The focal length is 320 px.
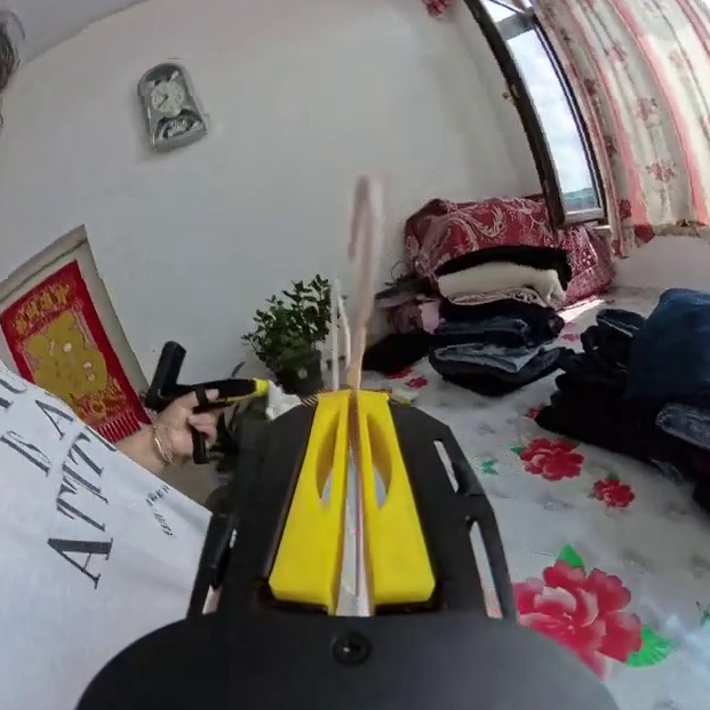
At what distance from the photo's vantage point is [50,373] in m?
1.193

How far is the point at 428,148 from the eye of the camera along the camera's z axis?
139.9 cm

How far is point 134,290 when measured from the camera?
115.7 cm

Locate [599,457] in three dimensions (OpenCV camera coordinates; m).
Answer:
(0.444, 0.167, 0.464)

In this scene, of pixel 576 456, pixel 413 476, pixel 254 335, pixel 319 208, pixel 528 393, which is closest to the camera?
pixel 413 476

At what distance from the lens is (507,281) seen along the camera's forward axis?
708 millimetres

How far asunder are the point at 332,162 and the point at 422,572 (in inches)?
60.49

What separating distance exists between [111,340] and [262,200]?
93.7cm

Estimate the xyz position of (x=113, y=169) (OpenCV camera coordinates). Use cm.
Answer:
(-99.6, -83.2, 102.5)

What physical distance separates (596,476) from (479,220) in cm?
103.5

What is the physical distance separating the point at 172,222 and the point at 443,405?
123.9 cm

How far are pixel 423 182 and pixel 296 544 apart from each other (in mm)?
1653

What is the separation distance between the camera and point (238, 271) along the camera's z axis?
4.166ft

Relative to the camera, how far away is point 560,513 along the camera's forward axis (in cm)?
38.9

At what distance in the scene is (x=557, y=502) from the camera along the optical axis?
41.3 cm

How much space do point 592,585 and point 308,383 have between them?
33.73 inches

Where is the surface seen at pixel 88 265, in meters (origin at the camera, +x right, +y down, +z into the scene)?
(-1.190, -0.451, 1.140)

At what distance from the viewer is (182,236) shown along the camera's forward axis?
46.36 inches

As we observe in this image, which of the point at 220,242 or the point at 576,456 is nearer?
the point at 576,456

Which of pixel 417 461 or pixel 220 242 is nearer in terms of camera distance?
pixel 417 461

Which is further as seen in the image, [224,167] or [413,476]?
[224,167]

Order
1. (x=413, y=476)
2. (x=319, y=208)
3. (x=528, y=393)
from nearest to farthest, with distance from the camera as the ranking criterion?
(x=413, y=476) < (x=528, y=393) < (x=319, y=208)

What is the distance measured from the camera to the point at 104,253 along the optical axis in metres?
1.090
